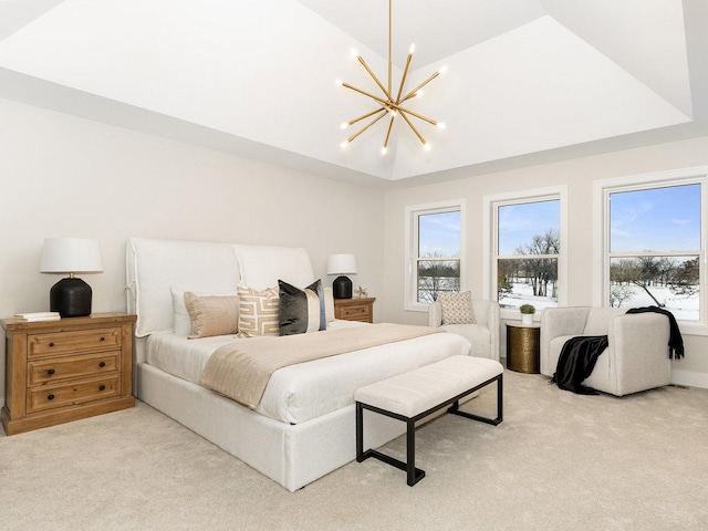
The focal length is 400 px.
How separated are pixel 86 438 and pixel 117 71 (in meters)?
2.64

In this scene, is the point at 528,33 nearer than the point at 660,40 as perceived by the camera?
No

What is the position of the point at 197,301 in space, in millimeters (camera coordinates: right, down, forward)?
(-1300, 299, 3340)

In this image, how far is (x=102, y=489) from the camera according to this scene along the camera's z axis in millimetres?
2064

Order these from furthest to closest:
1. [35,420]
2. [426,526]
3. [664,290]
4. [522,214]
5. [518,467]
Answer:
[522,214], [664,290], [35,420], [518,467], [426,526]

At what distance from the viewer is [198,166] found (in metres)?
4.20

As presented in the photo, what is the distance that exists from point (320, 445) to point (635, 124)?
400 cm

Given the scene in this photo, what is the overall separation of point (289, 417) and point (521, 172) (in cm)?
439

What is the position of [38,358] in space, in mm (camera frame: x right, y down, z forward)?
(-2211, 654, 2814)

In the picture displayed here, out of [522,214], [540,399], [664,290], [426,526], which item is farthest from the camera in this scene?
[522,214]

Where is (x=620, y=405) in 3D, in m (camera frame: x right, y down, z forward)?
(2.25, 1.18, 3.40)

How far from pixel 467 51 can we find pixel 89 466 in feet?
15.6

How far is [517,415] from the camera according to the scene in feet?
10.3

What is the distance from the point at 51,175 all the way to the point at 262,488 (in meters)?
2.99

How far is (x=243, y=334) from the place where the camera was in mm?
3246

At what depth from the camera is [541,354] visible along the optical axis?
14.2ft

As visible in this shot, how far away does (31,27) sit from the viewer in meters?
2.66

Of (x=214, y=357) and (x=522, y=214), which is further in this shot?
(x=522, y=214)

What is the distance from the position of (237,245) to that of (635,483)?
12.5 feet

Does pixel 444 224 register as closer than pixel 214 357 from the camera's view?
No

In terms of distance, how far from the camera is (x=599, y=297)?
456 centimetres

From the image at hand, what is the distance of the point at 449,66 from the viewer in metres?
4.44

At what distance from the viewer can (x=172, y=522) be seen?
1795 millimetres
